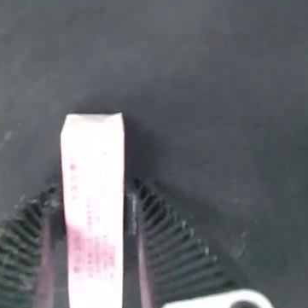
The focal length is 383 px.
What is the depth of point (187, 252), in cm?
9.6
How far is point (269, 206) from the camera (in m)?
0.134
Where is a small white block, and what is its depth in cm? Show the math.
Position in the image: (92, 152)
Opposite edges: (65, 214), (123, 214)
Size in the image = 123 - 65 = 58 px
Actual size ≈ 1.7 cm
Depth = focal length × actual size / size in the image = 383 × 1.7 / 58 = 11.2 cm
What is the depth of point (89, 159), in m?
0.105
